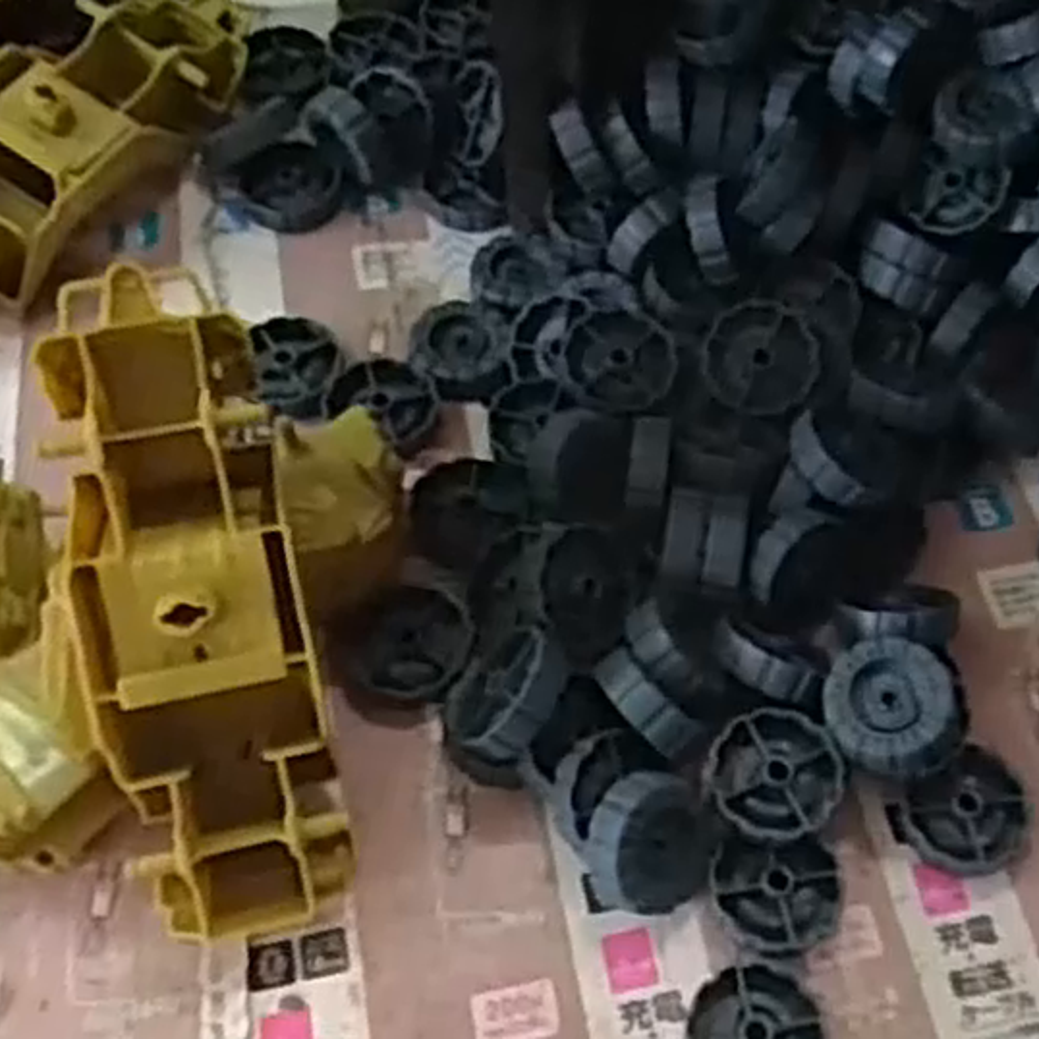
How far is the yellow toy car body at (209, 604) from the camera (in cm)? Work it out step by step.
Endpoints: (119, 263), (248, 936)
Physical size ≈ 18.4 cm
Size in the image = √((248 − 119)² + (936 − 263)²) = 685 px
Focal length ≈ 1370 px
Distance from the camera = focal length × physical size ÷ size in the image = 1370 × 18.4 ÷ 685 = 36.8 cm
